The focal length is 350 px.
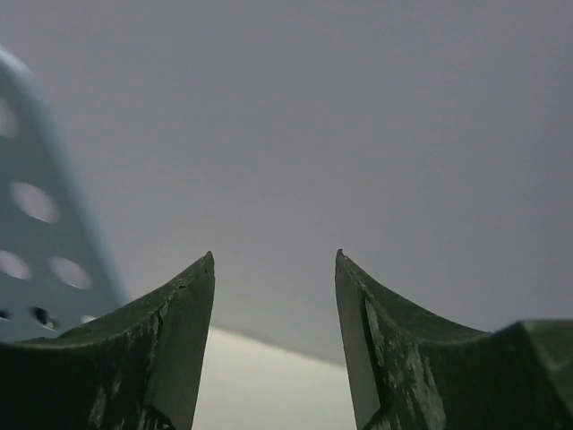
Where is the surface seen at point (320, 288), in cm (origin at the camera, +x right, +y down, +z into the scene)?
(5.9, 13.5, 66.8)

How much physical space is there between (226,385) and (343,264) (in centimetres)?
74.5

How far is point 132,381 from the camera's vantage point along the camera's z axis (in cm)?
7.0

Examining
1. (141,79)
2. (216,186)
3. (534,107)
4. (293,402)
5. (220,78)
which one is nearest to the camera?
(534,107)

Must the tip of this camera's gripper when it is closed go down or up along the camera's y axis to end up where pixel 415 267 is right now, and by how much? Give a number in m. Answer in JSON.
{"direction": "down", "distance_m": 0.064}

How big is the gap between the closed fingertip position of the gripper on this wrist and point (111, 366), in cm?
9.1

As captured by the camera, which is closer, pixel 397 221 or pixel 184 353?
pixel 184 353

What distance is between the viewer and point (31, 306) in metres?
0.22

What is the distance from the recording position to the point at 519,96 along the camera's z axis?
393 mm

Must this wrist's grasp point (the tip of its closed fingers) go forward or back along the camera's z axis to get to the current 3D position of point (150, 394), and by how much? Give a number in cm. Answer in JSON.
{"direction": "back", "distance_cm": 7.0}

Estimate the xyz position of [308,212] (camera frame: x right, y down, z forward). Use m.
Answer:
(0.032, -0.007, 0.579)

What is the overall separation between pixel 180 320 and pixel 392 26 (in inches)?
16.35

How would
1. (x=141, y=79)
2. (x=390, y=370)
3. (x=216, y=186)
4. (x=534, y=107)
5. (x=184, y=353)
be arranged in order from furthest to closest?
1. (x=216, y=186)
2. (x=141, y=79)
3. (x=534, y=107)
4. (x=184, y=353)
5. (x=390, y=370)

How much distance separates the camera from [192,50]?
0.48 meters

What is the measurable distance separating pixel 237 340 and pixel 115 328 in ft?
2.80

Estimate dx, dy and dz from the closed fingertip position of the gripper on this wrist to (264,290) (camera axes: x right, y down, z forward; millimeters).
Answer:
(-44, 131, 571)

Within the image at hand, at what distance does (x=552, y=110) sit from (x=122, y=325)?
477 millimetres

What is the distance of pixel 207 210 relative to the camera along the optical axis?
644 mm

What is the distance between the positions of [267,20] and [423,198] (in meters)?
0.32

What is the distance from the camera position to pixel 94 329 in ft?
0.25

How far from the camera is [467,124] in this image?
42.8 centimetres

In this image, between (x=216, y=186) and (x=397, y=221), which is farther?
(x=216, y=186)

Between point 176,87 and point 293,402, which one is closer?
point 176,87

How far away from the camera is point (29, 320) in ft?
0.75

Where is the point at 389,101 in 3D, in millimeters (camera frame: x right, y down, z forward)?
(128, -147, 447)

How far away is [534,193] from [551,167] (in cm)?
4.0

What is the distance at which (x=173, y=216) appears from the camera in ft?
2.24
